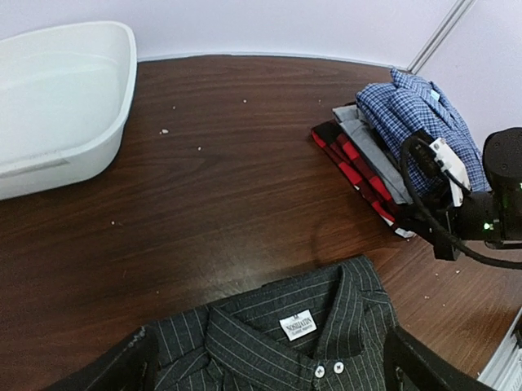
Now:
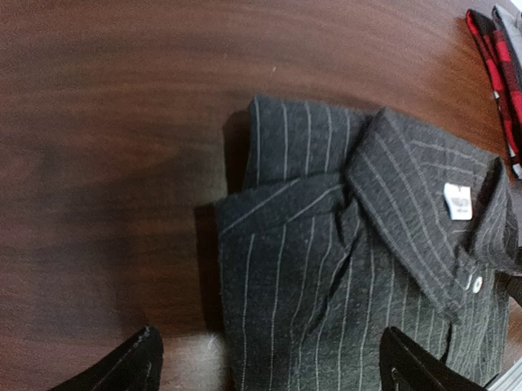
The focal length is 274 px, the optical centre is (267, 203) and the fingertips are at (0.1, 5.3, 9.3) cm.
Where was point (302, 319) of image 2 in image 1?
out of view
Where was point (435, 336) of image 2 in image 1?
out of view
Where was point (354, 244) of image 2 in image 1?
[223, 379]
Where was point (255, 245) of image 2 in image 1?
out of view
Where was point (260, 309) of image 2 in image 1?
out of view
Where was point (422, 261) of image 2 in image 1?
[268, 375]
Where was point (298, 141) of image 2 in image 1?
[172, 342]
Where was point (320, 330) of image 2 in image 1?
out of view
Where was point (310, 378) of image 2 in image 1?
out of view
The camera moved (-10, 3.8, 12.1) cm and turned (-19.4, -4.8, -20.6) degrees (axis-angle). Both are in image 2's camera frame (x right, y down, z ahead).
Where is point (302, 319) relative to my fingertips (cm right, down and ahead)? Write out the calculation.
Same point in image 1: out of view, so can't triangulate
Depth by eye ≈ 11.2 cm
Right of the camera ≈ 1.5 cm
Down from the camera ≈ 5.0 cm
From the fingertips = (right, down, depth) - fingertips = (1.5, 5.0, 11.2) - (0.1, 5.3, 9.3) = (1.4, -0.3, 1.9) cm
Between the fingers? no
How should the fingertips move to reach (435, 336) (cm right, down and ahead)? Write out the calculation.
Same point in image 1: out of view, so can't triangulate
Depth by eye ≈ 12.8 cm
Right of the camera ≈ 9.9 cm
Down from the camera ≈ 7.8 cm
From the fingertips = (right, down, depth) - fingertips = (9.9, 7.8, 12.8) - (0.1, 5.3, 9.3) = (9.8, 2.5, 3.5) cm
Between the fingers? no
